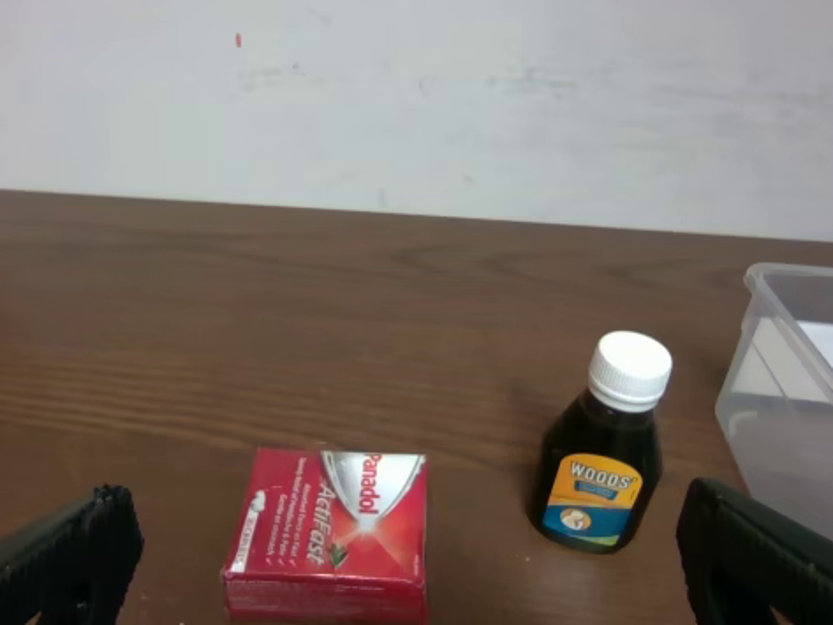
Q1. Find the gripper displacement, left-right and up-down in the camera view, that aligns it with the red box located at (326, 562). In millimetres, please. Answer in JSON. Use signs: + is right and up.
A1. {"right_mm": -28, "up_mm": -127}

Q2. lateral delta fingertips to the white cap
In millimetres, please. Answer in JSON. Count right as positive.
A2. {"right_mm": 95}

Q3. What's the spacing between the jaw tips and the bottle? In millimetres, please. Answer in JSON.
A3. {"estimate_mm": 177}

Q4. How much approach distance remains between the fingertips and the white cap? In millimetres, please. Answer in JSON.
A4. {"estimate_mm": 126}

